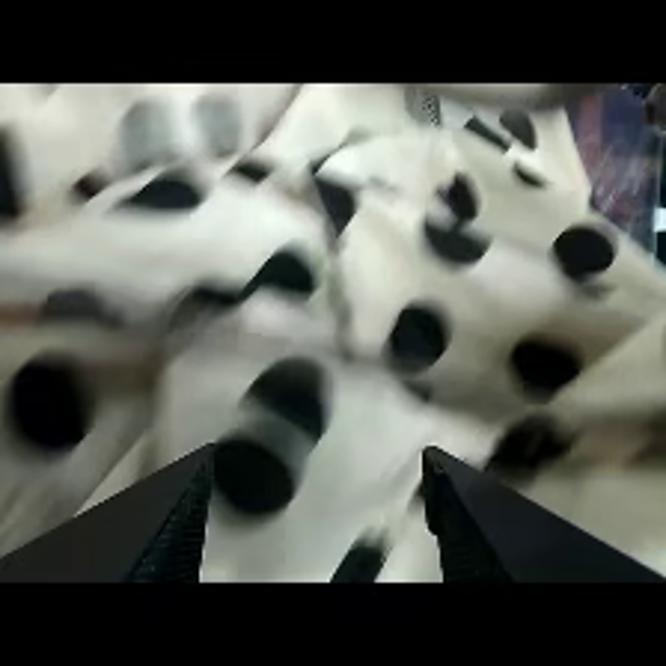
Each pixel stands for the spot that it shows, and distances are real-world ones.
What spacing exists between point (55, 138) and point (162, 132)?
41 mm

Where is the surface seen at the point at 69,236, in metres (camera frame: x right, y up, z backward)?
(-0.074, 0.033, -0.218)

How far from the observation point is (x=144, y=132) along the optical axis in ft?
0.845

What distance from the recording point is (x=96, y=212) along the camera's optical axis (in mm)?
226

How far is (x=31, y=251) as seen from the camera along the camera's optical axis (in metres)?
0.210

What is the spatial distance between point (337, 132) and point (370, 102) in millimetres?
31

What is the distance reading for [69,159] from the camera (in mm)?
238

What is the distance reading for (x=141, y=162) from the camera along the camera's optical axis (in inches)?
10.09

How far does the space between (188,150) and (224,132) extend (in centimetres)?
2.1

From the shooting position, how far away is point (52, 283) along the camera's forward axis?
0.214 meters

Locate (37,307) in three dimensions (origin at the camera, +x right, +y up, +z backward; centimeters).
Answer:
(-8.1, 1.1, -21.0)

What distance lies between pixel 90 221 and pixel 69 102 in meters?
0.046

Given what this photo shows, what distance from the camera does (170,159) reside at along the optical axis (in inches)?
10.43

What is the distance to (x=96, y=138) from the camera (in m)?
0.245

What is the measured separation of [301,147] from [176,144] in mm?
62

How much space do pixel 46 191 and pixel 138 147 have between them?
0.040 meters

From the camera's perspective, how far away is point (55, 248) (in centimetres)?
21.4

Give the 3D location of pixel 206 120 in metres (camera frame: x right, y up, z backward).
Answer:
(-0.040, 0.087, -0.274)
